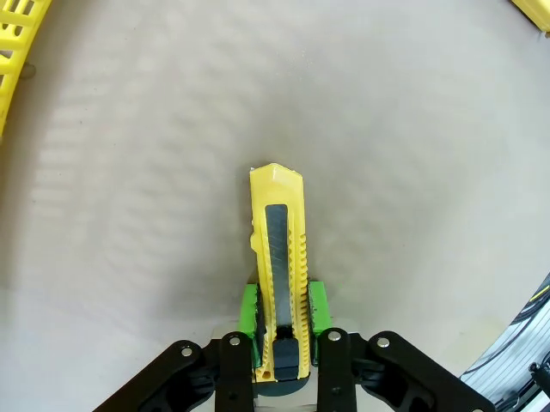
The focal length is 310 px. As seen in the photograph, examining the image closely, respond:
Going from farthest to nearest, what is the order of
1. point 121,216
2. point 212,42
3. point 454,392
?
point 121,216, point 212,42, point 454,392

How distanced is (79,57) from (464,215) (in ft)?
0.69

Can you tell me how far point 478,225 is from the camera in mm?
149

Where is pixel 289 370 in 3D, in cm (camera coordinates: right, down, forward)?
(0.8, 8.0, 14.0)

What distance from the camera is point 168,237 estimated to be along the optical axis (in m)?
0.15

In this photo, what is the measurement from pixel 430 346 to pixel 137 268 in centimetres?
19.0

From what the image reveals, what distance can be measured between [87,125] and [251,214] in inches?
3.57

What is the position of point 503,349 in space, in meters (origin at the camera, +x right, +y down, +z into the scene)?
(0.393, 0.241, 0.388)

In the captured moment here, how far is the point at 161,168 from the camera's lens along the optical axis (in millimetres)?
134

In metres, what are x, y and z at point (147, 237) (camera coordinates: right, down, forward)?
(-0.063, 0.014, 0.146)

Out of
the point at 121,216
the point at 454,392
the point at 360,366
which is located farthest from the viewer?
the point at 121,216

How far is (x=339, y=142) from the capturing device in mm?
133

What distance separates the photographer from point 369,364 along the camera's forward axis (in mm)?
93

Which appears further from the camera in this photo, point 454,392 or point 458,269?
point 458,269

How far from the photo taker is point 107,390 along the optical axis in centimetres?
18.9

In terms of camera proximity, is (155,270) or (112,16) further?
(155,270)

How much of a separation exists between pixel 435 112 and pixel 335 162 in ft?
0.18

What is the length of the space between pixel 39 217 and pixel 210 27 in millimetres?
136

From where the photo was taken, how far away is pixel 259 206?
126 mm

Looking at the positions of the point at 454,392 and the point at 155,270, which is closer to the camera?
the point at 454,392

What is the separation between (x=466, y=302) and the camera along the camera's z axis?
0.548 feet

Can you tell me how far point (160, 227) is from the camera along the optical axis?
14.4cm

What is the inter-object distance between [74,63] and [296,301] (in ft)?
0.51
